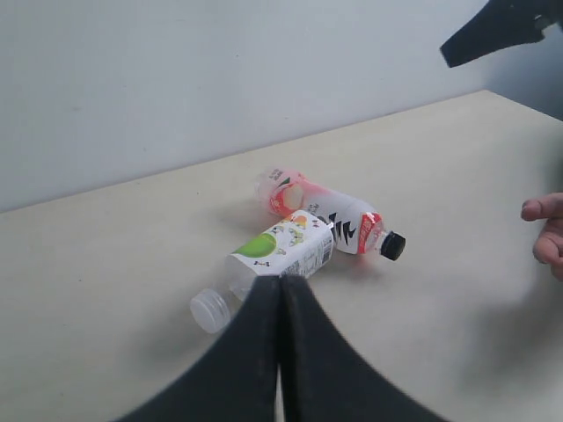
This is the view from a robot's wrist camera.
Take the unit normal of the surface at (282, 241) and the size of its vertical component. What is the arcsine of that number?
86°
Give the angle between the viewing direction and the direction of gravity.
52°
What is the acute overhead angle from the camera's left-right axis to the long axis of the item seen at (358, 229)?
38°
